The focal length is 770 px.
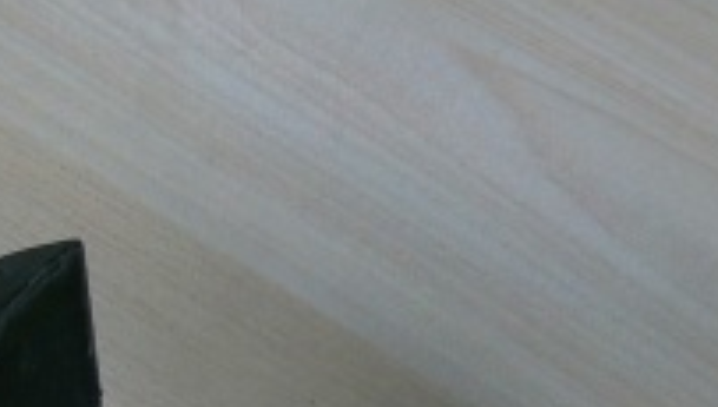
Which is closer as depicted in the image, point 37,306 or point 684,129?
point 37,306

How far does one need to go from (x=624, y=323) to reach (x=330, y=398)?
66 mm

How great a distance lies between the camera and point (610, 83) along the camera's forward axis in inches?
7.14

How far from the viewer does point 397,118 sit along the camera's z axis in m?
0.176

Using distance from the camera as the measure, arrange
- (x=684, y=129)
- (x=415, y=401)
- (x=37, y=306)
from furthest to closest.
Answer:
(x=684, y=129)
(x=415, y=401)
(x=37, y=306)

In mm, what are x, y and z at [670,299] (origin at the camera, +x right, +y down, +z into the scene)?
(69, 21, 167)

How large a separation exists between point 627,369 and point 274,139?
92mm

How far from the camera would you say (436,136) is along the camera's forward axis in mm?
175

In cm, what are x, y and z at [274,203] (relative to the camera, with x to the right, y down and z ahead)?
(-1.8, 0.0, 16.9)

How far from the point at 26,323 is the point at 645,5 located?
163 millimetres

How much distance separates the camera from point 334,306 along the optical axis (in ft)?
0.536

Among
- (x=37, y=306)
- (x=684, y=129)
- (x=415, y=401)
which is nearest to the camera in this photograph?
(x=37, y=306)

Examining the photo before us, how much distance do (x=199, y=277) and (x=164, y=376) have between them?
2.2cm

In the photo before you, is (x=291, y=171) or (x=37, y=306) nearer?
(x=37, y=306)

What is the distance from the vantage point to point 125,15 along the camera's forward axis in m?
0.180

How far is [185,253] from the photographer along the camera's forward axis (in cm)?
16.5

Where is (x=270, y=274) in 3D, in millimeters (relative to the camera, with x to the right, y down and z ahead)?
(-19, 15, 165)

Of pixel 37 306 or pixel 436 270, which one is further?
pixel 436 270

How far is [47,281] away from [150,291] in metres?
0.082

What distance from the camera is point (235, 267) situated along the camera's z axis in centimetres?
16.5

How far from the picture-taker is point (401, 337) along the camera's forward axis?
16.2 cm

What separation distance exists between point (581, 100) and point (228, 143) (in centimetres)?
8.2

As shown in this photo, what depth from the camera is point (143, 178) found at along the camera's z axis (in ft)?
0.556
